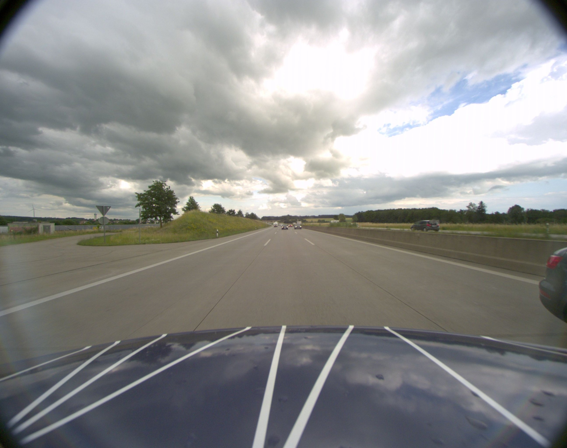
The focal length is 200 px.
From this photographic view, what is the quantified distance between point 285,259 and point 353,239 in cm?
1080

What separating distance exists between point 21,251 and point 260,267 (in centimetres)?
2033

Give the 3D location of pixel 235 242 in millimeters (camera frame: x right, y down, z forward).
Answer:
(-4667, 1540, 19068)

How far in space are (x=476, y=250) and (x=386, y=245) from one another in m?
10.2

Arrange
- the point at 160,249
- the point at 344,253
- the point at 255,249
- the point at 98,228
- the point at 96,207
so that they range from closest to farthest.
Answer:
the point at 344,253
the point at 255,249
the point at 160,249
the point at 96,207
the point at 98,228

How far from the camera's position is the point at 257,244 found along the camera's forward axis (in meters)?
16.7

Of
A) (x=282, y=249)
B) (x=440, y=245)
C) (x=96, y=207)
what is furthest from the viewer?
(x=96, y=207)

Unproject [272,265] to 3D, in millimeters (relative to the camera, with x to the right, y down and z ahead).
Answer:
(-464, 1560, 7910)

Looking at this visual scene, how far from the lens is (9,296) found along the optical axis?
204 inches

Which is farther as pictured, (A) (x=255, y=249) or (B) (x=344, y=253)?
(A) (x=255, y=249)

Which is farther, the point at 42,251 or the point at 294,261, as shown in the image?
the point at 42,251

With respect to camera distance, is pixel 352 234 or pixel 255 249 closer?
pixel 255 249

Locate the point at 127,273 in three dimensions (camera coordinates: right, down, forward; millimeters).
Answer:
(-5824, 1757, 7367)

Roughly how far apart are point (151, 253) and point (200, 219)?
23.8 meters

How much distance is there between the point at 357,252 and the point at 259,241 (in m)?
10.2

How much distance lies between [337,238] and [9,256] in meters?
23.3

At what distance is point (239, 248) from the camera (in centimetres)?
1384

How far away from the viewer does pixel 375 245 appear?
1360 cm

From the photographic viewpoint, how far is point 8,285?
619 centimetres

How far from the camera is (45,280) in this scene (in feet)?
21.7

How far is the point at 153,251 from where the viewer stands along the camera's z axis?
14.0 metres

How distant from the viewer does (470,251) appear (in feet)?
12.5

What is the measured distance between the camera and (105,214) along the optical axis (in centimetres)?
1932
